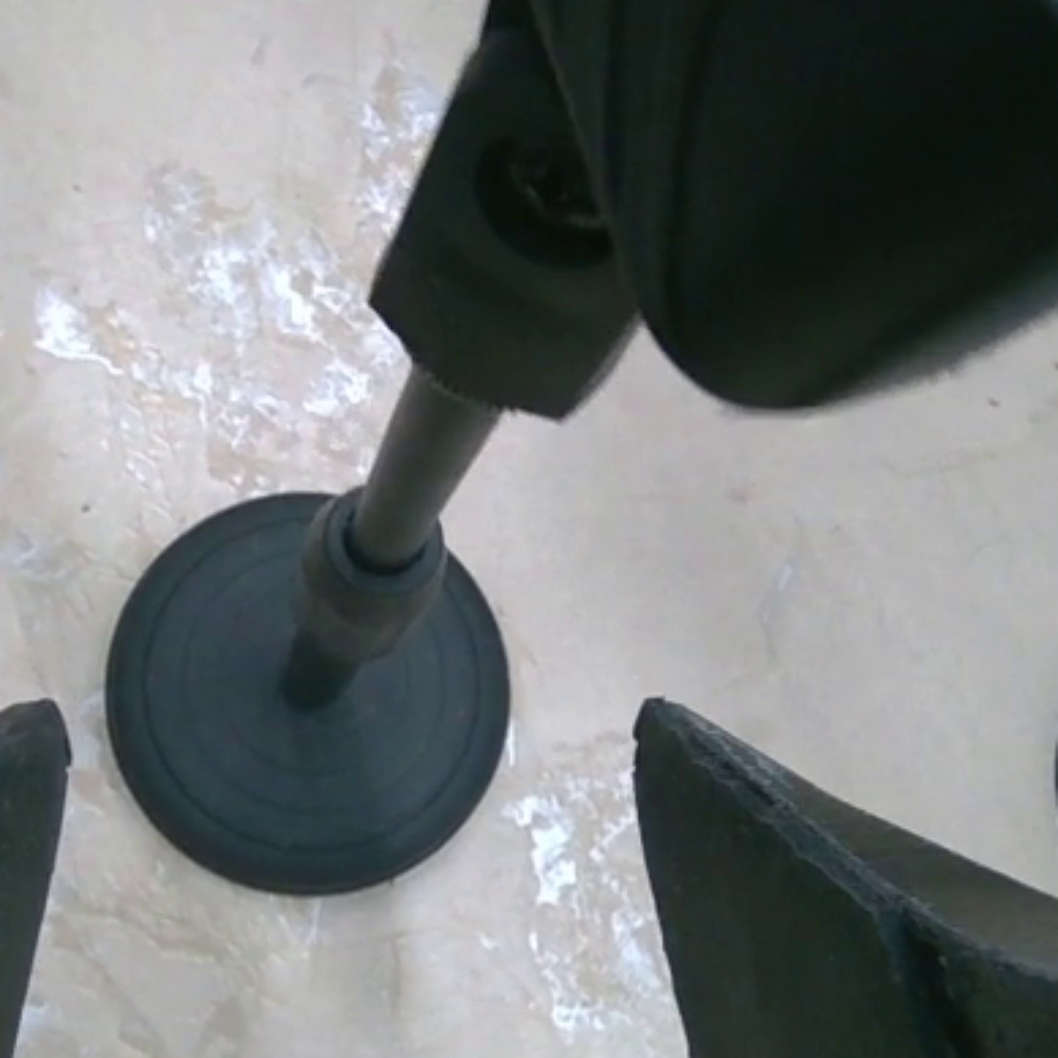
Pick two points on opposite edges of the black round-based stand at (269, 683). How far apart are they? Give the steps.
Real size ~ 10.9 cm
Edge pixels: (123, 609), (483, 793)
Apparent size = sqrt((483 - 123)**2 + (793 - 609)**2) = 404 px
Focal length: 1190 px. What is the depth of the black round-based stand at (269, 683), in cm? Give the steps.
Distance = focal length * real size / apparent size = 1190 * 10.9 / 404 = 32.1 cm
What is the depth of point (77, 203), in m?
0.359
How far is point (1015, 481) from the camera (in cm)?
37.2
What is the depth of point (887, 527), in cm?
36.3
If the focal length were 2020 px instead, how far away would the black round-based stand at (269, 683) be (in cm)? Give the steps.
Distance = focal length * real size / apparent size = 2020 * 10.9 / 404 = 54.5 cm
